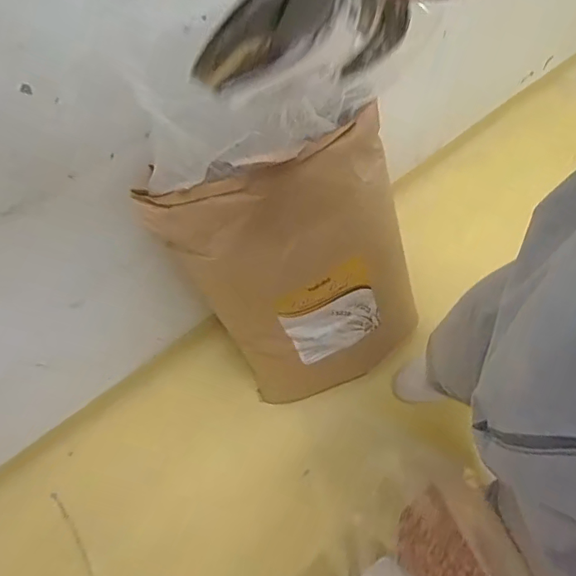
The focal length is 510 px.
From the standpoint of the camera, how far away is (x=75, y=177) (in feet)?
2.59

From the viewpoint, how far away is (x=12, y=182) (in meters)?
0.74

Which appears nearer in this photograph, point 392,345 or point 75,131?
point 75,131

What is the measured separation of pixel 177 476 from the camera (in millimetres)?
1556

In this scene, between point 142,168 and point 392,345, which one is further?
point 392,345

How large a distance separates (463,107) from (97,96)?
1333 mm

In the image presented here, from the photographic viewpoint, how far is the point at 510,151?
1.49 m

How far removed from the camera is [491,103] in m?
1.62

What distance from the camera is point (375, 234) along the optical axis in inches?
39.27

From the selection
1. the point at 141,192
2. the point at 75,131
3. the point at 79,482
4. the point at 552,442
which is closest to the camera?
the point at 552,442

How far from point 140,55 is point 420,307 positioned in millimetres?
930

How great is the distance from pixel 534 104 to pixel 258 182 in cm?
117.3

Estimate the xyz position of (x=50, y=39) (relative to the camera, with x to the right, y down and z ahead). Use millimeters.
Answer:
(-256, -283, 616)

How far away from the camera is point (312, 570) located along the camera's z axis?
118.3 centimetres

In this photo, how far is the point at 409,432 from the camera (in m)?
1.22

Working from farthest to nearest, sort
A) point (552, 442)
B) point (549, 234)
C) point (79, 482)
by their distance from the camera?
point (79, 482) → point (549, 234) → point (552, 442)

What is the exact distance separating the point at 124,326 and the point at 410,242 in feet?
2.38

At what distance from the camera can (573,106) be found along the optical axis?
4.751ft

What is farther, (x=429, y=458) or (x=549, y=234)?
(x=429, y=458)

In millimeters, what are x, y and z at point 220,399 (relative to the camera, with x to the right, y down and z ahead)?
(-174, 322, 1589)

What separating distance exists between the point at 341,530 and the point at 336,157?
0.86 meters

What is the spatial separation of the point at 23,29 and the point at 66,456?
115.6 centimetres

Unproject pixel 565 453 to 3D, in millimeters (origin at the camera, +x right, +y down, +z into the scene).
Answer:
(170, 101, 287)
